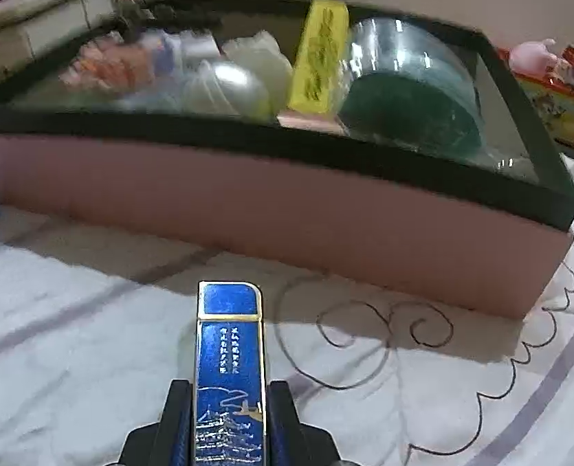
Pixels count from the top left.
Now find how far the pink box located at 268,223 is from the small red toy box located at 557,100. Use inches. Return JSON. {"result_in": 43.5}
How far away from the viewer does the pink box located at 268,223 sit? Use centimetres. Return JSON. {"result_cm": 15.2}
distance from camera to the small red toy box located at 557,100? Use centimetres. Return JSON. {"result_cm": 90.8}
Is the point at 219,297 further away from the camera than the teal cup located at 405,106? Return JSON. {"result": false}
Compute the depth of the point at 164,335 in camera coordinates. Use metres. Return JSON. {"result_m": 0.135}
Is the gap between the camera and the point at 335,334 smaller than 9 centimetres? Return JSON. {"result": false}
